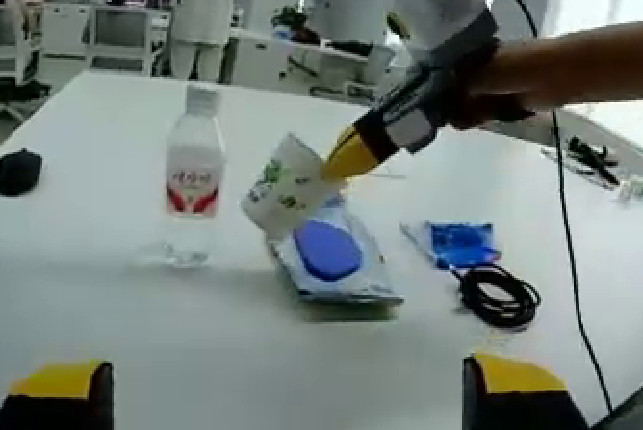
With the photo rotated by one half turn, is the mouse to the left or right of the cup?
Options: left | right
right
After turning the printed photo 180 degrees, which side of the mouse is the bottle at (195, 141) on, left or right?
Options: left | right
left
